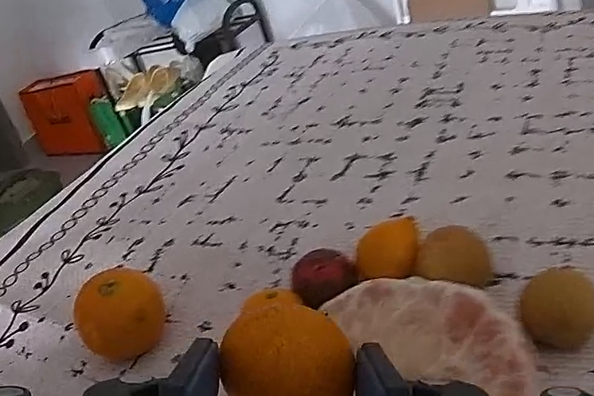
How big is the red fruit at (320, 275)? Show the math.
Real size: about 2.4 cm
Opposite edges: (295, 291), (350, 258)
Size in the image = sqrt((350 - 295)^2 + (291 - 258)^2) = 64 px
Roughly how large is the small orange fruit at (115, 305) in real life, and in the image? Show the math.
Real size: about 3.7 cm
Opposite edges: (99, 273), (140, 354)
Size in the image = sqrt((140 - 99)^2 + (354 - 273)^2) = 91 px
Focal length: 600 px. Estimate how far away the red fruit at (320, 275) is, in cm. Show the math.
Depth = focal length * real size / size in the image = 600 * 2.4 / 64 = 22.5 cm
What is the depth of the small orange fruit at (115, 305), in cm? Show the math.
Depth = focal length * real size / size in the image = 600 * 3.7 / 91 = 24.4 cm
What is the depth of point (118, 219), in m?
0.334
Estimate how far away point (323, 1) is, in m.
1.625
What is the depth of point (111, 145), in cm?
229.9
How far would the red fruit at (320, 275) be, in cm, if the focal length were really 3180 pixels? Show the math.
Depth = focal length * real size / size in the image = 3180 * 2.4 / 64 = 119.2 cm
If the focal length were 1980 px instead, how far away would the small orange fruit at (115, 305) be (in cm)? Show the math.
Depth = focal length * real size / size in the image = 1980 * 3.7 / 91 = 80.5 cm
